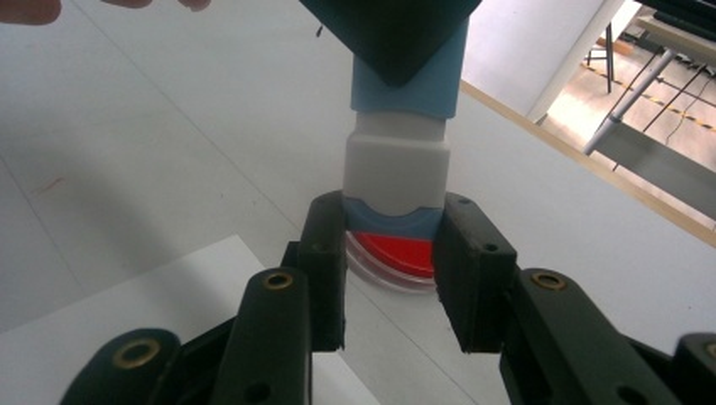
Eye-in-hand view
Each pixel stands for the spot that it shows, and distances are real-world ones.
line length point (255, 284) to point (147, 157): 164 millimeters
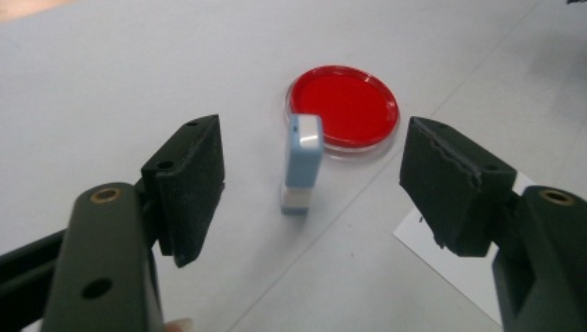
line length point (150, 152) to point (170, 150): 109 millimeters
